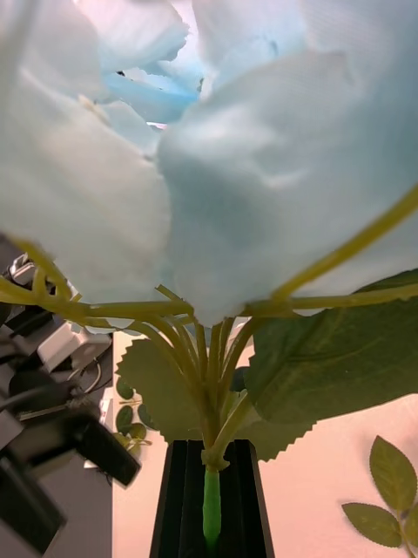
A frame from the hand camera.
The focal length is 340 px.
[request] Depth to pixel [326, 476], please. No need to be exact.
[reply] Looks like 41 cm.
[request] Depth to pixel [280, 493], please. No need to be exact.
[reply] Looks like 42 cm.
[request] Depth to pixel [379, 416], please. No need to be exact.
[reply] Looks like 42 cm.
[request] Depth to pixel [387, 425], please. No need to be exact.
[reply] Looks like 41 cm.
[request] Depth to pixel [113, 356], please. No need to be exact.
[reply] Looks like 71 cm.
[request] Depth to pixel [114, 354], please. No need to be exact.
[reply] Looks like 72 cm.
